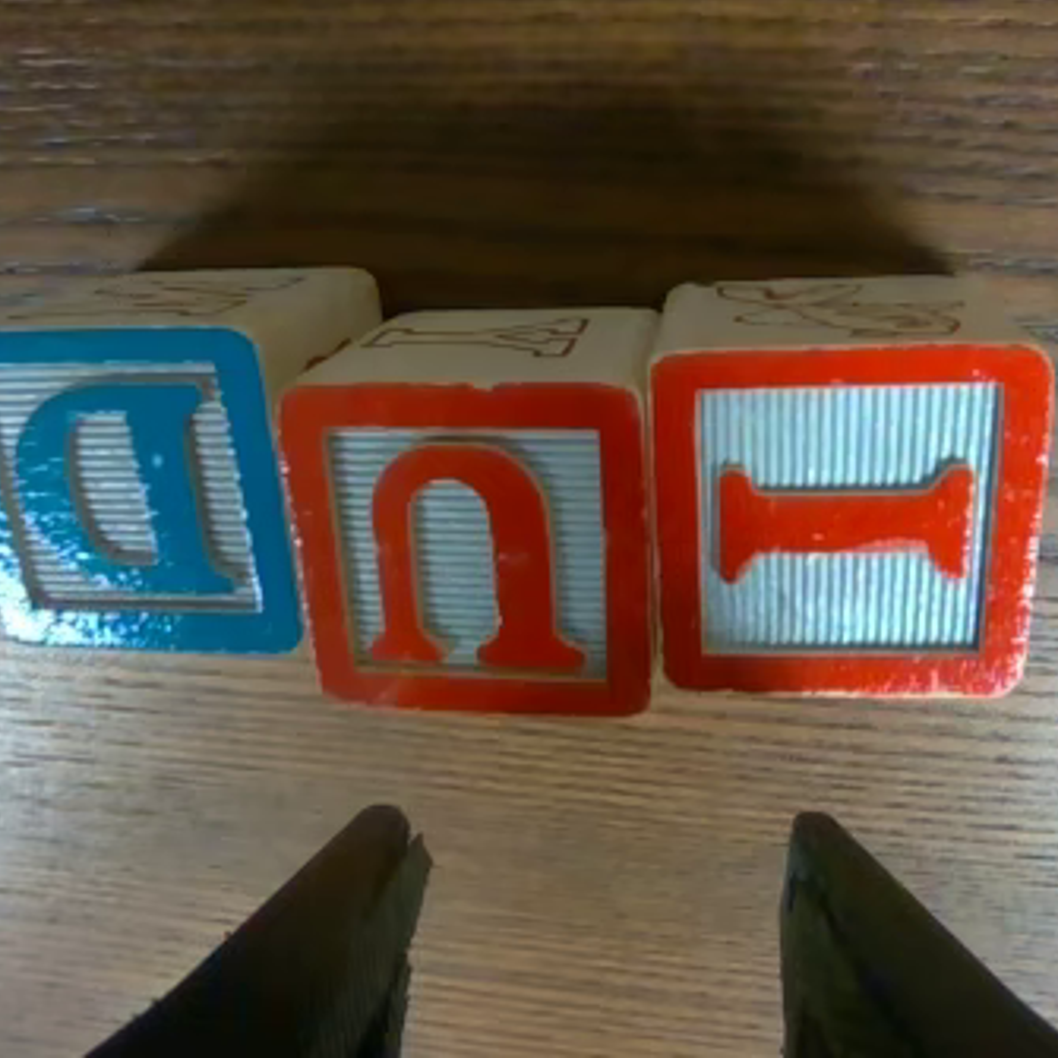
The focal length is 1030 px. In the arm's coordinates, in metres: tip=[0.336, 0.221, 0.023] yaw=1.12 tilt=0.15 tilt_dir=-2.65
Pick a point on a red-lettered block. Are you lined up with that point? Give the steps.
Red-lettered block: at (847, 393)
Spot straight below the gripper: (623, 688)
Offset right in the picture ≈ 0.019 m
Offset up in the picture ≈ 0.045 m
Picture right, in the arm's axes = (cos(yaw), sin(yaw)) = (cos(1.12), sin(1.12)) = (0.436, 0.900)
Picture up, in the arm's axes = (-sin(yaw), cos(yaw)) = (-0.900, 0.436)
Move = offset right · picture right + offset up · picture up = 0.019 · (0.436, 0.900) + 0.045 · (-0.900, 0.436) = (-0.032, 0.037) m
Goal = tip + move = (0.336, 0.221) + (-0.032, 0.037) = (0.304, 0.258) m
Length of the move = √((-0.032)² + 0.037²) = 0.049 m
Lined up (within 0.02 m)? 0.049 ≥ 0.02, so no
